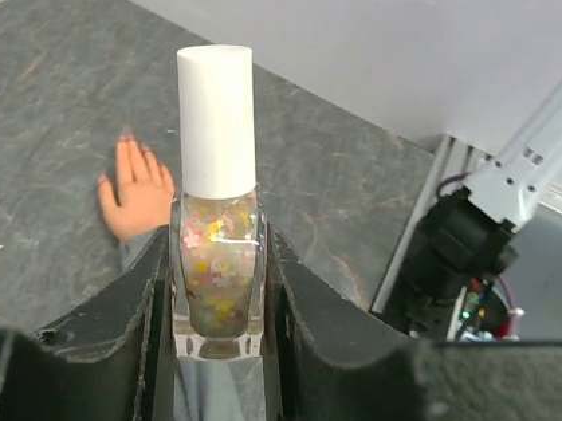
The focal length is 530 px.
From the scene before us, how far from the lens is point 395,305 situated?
593 mm

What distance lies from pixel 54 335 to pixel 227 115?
5.1cm

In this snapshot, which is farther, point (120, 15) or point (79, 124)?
point (120, 15)

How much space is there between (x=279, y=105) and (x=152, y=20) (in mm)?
274

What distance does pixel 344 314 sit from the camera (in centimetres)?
9.9

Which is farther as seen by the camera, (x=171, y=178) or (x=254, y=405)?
(x=171, y=178)

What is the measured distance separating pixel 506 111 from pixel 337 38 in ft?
0.887

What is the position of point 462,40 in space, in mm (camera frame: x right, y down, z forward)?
(253, -239, 748)

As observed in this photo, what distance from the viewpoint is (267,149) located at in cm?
71.6

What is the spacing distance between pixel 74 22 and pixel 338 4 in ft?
1.360

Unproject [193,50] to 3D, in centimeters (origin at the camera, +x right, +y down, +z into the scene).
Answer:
(-1.8, -3.2, 10.3)

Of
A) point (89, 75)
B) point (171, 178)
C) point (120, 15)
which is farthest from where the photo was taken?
point (120, 15)

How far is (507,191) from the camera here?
501mm

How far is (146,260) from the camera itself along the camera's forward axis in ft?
0.403

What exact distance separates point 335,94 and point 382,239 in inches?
12.14

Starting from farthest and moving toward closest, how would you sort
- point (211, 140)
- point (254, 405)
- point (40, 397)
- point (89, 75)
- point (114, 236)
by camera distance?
point (89, 75) > point (114, 236) > point (254, 405) > point (211, 140) > point (40, 397)

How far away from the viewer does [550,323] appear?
651mm

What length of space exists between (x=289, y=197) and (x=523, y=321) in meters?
0.306

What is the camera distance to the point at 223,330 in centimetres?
11.5

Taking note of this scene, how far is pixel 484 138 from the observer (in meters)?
0.826

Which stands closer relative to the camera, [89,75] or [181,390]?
[181,390]

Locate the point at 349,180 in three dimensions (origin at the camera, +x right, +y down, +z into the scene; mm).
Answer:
(91, -42, 720)

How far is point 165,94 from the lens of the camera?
73.3 cm
